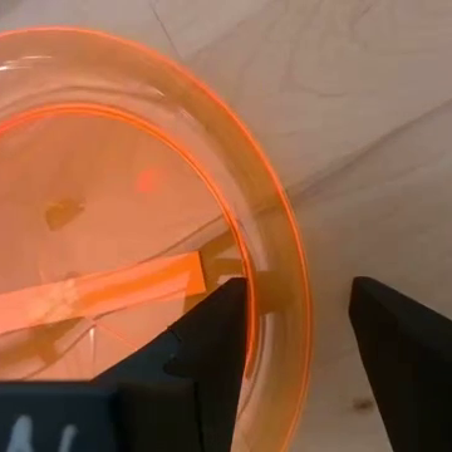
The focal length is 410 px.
How far would my fingertips travel in a straight line to get to the small orange plate at (70, 251), in m? Return JSON. Answer: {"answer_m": 0.074}
